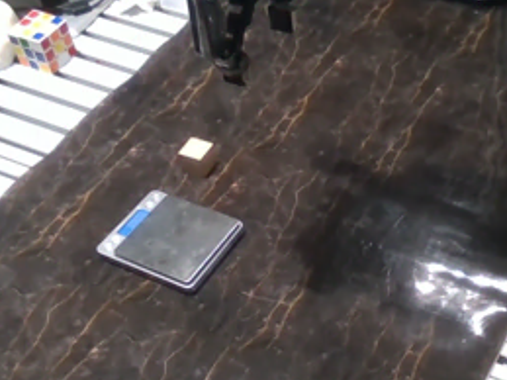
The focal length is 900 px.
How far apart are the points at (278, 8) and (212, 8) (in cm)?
13.3
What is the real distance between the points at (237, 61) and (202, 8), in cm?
6.9
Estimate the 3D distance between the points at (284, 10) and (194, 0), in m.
0.134
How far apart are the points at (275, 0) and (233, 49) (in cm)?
9.7
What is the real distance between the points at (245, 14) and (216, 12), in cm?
3.9
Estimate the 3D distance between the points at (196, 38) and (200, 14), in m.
0.024
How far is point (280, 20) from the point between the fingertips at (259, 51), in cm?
4.3
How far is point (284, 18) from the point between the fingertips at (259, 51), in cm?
4.4
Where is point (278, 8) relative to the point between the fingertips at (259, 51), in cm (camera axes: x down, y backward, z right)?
-4.3, -0.9, 1.7
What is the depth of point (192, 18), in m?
0.748
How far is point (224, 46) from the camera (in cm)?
76.4
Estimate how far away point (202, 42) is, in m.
0.769
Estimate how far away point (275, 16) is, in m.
0.864
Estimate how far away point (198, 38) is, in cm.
76.2
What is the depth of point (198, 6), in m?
0.738
